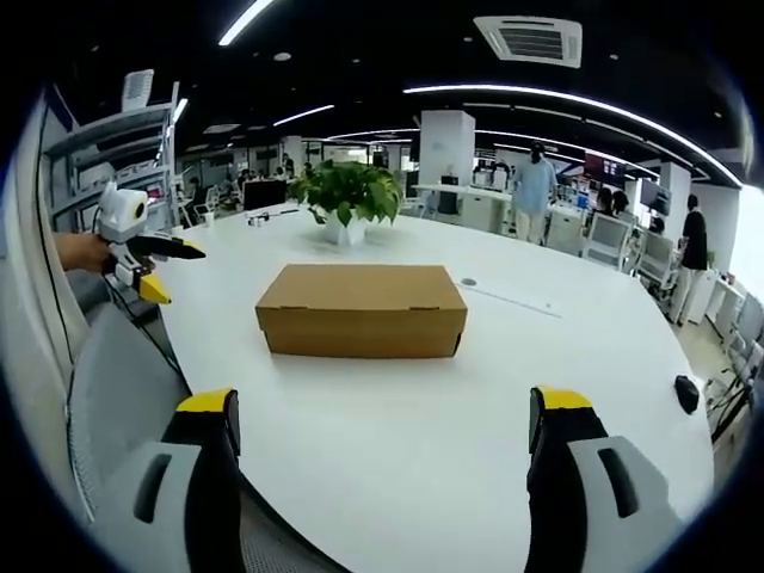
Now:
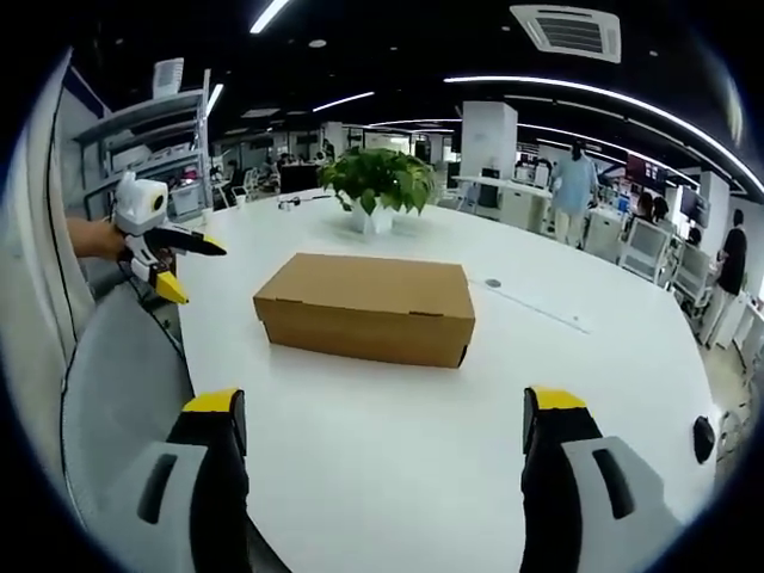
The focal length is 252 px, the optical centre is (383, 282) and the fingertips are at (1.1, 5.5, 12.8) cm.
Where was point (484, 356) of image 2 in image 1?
[471, 347]
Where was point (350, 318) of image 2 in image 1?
[351, 319]
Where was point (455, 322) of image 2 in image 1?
[449, 314]
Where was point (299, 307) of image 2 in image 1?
[302, 313]
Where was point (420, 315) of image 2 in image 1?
[419, 310]
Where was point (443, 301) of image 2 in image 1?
[432, 297]
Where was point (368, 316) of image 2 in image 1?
[368, 316]
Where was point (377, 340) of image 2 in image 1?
[378, 338]
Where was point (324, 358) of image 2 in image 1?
[324, 361]
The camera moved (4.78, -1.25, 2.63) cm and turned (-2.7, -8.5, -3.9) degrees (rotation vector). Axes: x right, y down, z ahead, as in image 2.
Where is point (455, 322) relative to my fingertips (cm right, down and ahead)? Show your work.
Same point in image 1: (449, 314)
Lens distortion: small
Without the rotation = (449, 314) rotated by (2.7, 8.5, 3.9) degrees = (488, 309)
Disparity in x = 488 − 455 = 33 px
Pixels from centre = 488 − 383 = 105 px
Depth = (focal length × move right − pixels from centre × move ahead) ÷ disparity = (252 × 4.78 − 105 × 2.63) ÷ 33 = (1204.56 − 276.15) ÷ 33 = 928.41 ÷ 33 = 28.1 cm
Right of the camera ≈ 8.3 cm
Down from the camera ≈ 4.7 cm
From the fingertips = (right, down, depth) − fingertips = (8.3, 4.7, 28.1) − (1.1, 5.5, 12.8) = (7.2, -0.8, 15.3) cm
Is that point where the fingertips would close? no
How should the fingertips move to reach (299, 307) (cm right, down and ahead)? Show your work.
Same point in image 1: (302, 313)
Lens distortion: small
Without the rotation = (302, 313) rotated by (2.7, 8.5, 3.9) degrees = (340, 296)
Disparity in x = 340 − 299 = 41 px
Pixels from centre = 340 − 383 = -43 px
Depth = (focal length × move right − pixels from centre × move ahead) ÷ disparity = (252 × 4.78 − (-43) × 2.63) ÷ 41 = (1204.56 − (-113.09)) ÷ 41 = 1317.65 ÷ 41 = 32.1 cm
Right of the camera ≈ -11.2 cm
Down from the camera ≈ 3.3 cm
From the fingertips = (right, down, depth) − fingertips = (-11.2, 3.3, 32.1) − (1.1, 5.5, 12.8) = (-12.3, -2.2, 19.3) cm
Is that point where the fingertips would close? no
